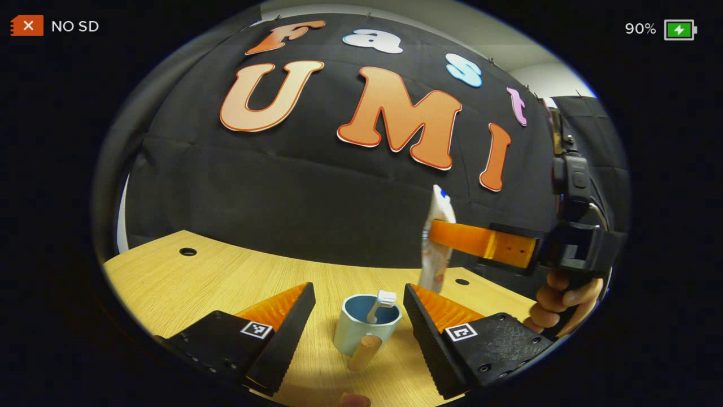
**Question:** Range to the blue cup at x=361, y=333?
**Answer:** 17.2 cm

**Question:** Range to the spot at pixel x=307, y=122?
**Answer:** 41.8 cm

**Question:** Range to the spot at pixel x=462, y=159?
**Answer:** 52.5 cm

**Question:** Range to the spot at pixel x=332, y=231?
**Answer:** 50.8 cm

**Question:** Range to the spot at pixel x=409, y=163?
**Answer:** 49.6 cm

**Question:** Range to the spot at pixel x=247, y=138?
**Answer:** 39.5 cm

